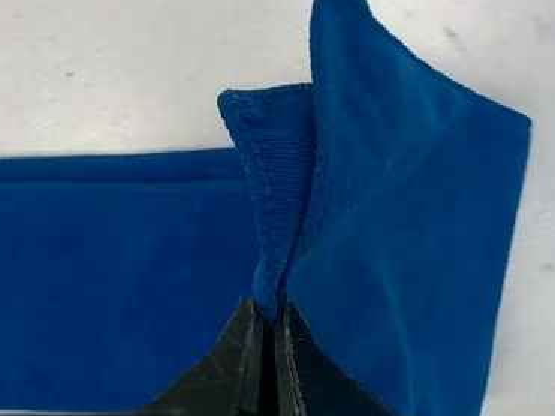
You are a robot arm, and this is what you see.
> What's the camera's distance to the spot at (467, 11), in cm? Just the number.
29.9
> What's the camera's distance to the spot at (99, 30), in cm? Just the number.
31.6
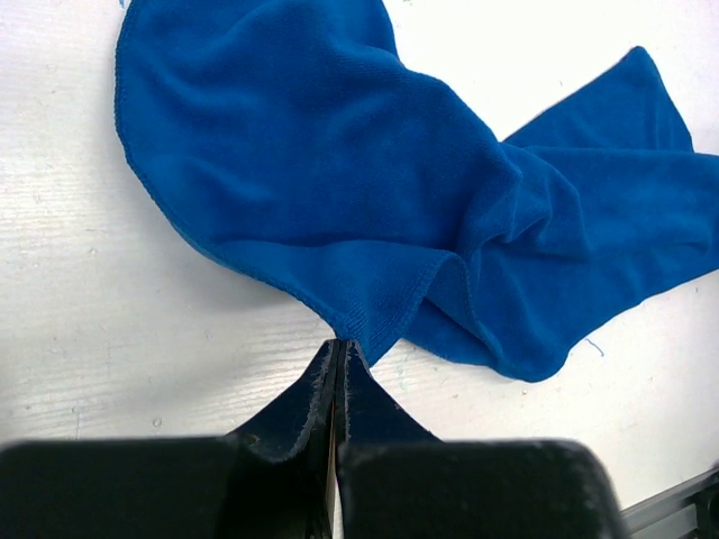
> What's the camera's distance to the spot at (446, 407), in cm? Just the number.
27.5
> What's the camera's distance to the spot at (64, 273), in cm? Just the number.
19.4
